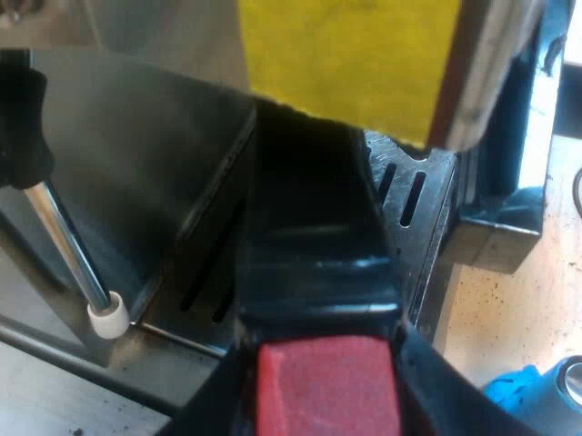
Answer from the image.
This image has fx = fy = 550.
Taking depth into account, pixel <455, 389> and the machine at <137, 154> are 16.0cm apart.
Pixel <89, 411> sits 22.6cm from the camera.
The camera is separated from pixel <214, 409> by 8.1cm.
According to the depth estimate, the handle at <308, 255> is 9.5cm from the camera.
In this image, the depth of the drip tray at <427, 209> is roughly 27.5cm.
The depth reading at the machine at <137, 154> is 21.0cm.
